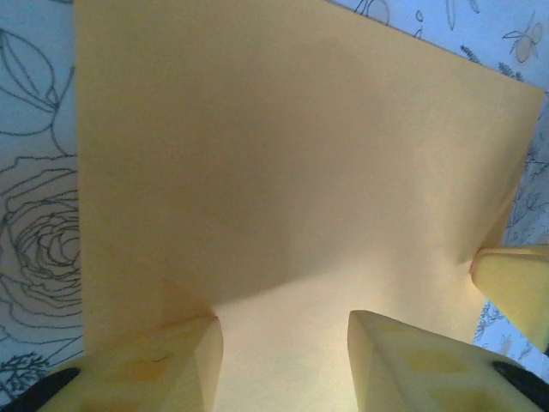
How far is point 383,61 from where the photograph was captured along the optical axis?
101 mm

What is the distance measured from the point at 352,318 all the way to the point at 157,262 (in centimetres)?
5.2

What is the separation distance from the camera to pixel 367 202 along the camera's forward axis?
11.3cm

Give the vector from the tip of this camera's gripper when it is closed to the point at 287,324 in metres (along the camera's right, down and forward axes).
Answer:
(0.002, 0.004, 0.015)

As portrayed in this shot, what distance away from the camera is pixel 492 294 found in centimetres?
14.1

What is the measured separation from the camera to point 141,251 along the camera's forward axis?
77 mm

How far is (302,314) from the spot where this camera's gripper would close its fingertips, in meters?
0.018

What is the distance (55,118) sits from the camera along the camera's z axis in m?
0.062

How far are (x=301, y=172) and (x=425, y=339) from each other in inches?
2.03

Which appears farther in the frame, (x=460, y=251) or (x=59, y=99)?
(x=460, y=251)

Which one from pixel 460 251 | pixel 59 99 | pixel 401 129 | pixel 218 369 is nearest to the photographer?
pixel 59 99

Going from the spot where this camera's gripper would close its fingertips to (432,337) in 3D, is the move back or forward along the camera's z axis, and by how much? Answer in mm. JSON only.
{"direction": "back", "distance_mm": 21}

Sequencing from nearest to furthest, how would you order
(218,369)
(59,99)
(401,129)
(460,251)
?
(59,99), (218,369), (401,129), (460,251)

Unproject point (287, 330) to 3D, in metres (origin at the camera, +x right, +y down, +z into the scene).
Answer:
(0.003, 0.041, 0.109)

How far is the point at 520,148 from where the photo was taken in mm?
163

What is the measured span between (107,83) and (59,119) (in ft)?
0.037

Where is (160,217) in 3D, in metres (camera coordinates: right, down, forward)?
(-0.027, 0.003, 0.077)

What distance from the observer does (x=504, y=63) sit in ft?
0.448

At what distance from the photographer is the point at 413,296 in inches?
5.72

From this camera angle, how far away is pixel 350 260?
11.6 centimetres

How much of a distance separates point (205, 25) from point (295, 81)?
0.086 feet

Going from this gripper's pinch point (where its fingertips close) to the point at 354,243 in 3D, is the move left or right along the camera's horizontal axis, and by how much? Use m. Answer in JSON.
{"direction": "right", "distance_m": 0.025}

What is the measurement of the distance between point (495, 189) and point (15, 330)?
0.187 meters

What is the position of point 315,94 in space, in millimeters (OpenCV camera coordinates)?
(10, -30, 91)

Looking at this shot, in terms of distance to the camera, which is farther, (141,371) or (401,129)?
(401,129)

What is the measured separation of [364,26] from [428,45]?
0.030 meters

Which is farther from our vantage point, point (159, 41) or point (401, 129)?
point (401, 129)
